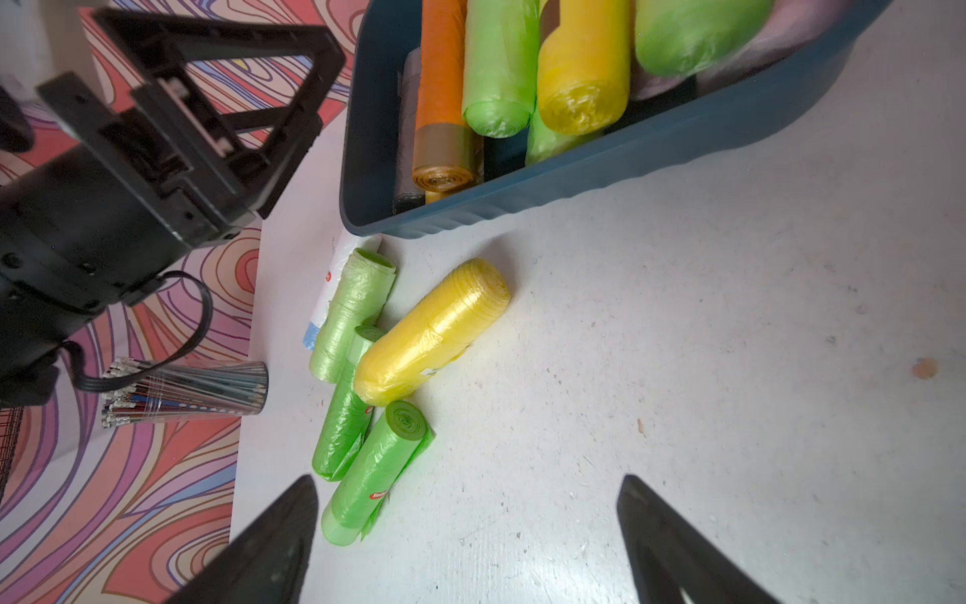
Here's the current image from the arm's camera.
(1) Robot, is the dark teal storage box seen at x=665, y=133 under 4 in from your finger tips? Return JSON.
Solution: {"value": false}
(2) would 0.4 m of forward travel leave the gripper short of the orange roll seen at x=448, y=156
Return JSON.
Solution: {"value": false}
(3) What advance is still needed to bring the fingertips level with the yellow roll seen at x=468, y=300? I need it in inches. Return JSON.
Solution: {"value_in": 6.3}
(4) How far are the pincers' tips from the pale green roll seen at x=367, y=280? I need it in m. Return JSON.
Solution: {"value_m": 0.280}
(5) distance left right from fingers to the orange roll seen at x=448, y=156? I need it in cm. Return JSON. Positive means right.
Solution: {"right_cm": -1.5}
